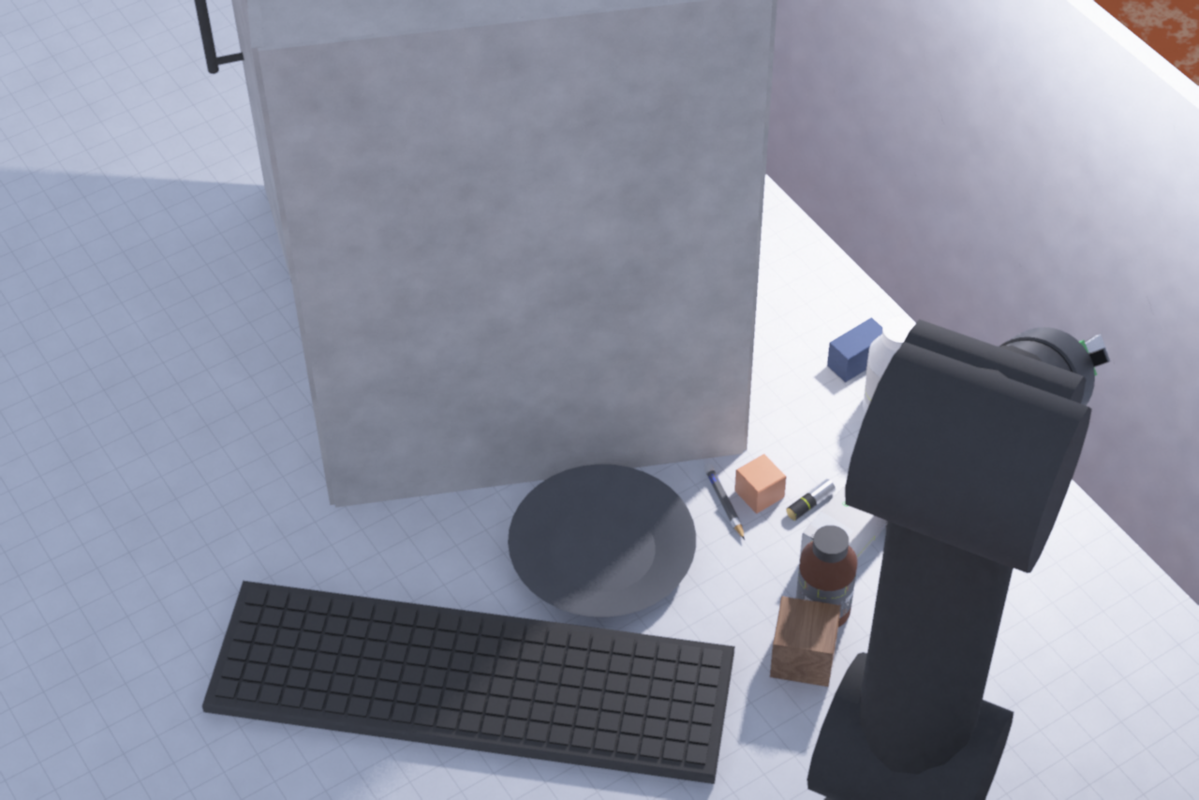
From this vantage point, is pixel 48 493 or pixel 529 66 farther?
pixel 48 493

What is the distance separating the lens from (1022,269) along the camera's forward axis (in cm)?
244.2

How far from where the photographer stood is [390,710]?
184.4cm

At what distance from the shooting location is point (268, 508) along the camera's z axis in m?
2.001

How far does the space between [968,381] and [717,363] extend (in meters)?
0.621

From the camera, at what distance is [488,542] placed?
1.974 metres

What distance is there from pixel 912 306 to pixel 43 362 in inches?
42.60

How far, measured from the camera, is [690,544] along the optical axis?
194.8 centimetres

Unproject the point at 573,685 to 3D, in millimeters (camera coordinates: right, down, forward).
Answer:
(-22, 240, 1858)

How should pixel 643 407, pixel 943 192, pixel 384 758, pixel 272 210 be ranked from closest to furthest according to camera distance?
pixel 384 758 < pixel 643 407 < pixel 272 210 < pixel 943 192

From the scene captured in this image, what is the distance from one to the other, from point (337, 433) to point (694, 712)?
393 millimetres

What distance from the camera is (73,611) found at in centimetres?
193.1

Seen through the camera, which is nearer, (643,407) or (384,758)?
(384,758)

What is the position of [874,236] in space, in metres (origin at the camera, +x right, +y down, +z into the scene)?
(0.335, -0.199, 2.696)

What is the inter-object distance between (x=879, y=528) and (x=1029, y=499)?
679 mm

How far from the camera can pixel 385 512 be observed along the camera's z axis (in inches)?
78.60

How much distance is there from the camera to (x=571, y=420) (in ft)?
6.427
